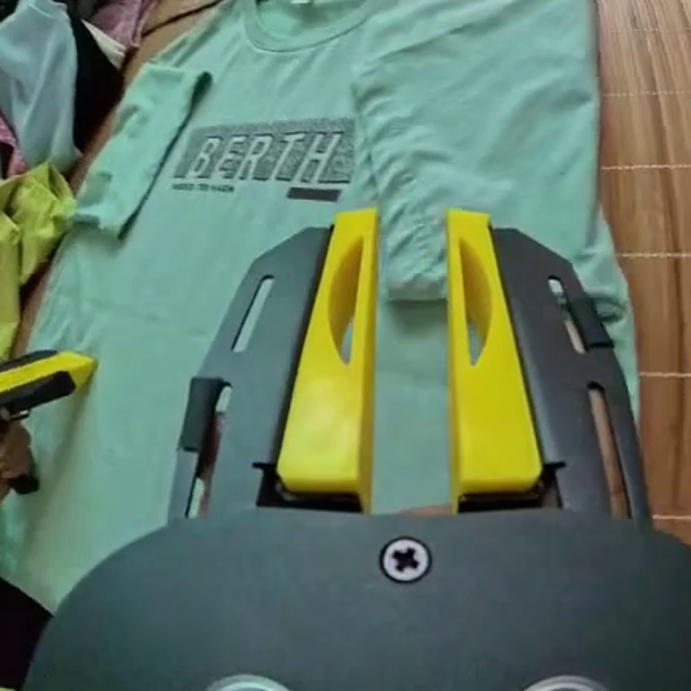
<question>Guess how far pixel column 82, row 404 is from the lens. Round it.</question>
<answer>40 cm</answer>
<question>Need the closer of pixel column 633, row 234 and pixel column 175, row 585 to the camera.</question>
<answer>pixel column 175, row 585</answer>
<question>Please tell me the depth of pixel column 401, row 169 as seen from the camera. Round it.</question>
<answer>28 cm</answer>
<question>Determine whether pixel column 226, row 558 is located at a distance greater than 2 cm from the camera.</question>
<answer>yes</answer>
<question>Guess how far pixel column 152, row 426 is from the lens. Round it.</question>
<answer>35 cm</answer>
<question>Estimate the distance between the camera and pixel column 541, row 453. Round it.</question>
<answer>7 cm</answer>
<question>What distance separates pixel column 226, row 558 from pixel column 541, row 453? Round it.</question>
<answer>5 cm</answer>
